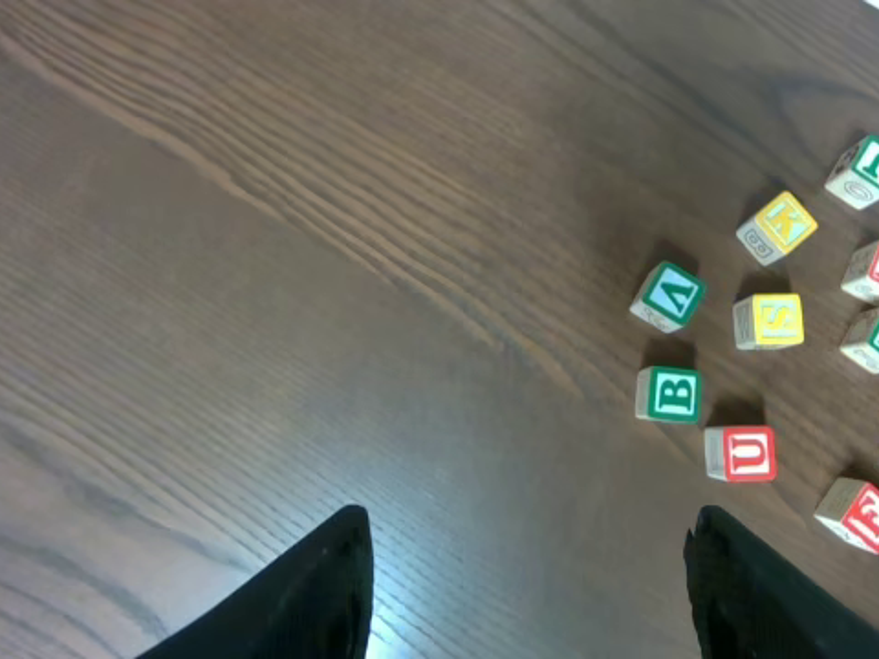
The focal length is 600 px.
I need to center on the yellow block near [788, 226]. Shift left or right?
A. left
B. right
B.
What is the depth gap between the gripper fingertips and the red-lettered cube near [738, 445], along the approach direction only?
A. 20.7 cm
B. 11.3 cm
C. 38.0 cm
A.
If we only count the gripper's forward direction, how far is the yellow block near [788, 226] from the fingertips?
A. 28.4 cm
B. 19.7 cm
A.
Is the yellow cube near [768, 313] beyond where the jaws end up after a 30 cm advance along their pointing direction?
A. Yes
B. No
B.
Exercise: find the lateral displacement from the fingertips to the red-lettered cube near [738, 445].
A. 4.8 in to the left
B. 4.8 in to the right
B.
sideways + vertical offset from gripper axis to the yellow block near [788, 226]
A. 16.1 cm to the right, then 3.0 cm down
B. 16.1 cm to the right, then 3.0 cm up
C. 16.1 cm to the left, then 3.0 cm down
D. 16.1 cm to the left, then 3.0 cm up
A.
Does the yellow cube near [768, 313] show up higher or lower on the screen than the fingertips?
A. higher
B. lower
A.
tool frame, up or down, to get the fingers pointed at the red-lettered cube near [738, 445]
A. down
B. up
A.
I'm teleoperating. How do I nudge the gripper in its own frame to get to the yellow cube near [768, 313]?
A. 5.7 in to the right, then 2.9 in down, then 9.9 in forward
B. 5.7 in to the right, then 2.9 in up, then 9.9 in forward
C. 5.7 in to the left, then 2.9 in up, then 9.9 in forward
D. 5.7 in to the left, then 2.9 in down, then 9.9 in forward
A.
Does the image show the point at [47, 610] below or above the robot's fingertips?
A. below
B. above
A.
